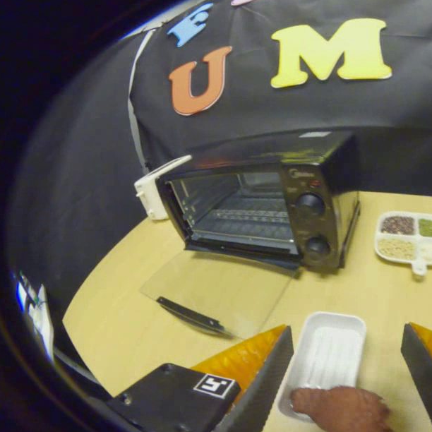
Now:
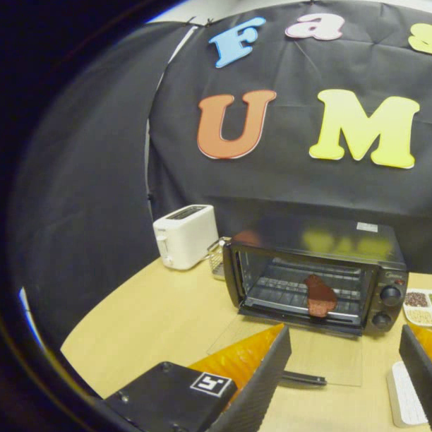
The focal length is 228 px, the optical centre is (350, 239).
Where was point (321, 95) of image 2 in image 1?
[275, 35]
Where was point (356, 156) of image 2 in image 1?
[321, 76]
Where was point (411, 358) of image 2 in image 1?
on the gripper
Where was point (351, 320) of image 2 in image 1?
[288, 248]
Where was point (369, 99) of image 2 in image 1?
[326, 26]
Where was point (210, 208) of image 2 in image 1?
[188, 157]
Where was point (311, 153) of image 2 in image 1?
[273, 84]
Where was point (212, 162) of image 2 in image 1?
[187, 118]
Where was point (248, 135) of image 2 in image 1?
[213, 86]
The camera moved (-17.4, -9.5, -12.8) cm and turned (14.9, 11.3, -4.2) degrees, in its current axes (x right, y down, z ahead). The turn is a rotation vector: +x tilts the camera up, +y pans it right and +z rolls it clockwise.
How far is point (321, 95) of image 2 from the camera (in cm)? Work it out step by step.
Same point in image 1: (275, 35)
Lens distortion: too large to triangulate
Depth: about 63.1 cm
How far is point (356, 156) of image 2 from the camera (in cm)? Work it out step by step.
Same point in image 1: (321, 76)
Lens distortion: too large to triangulate
Depth: about 72.0 cm
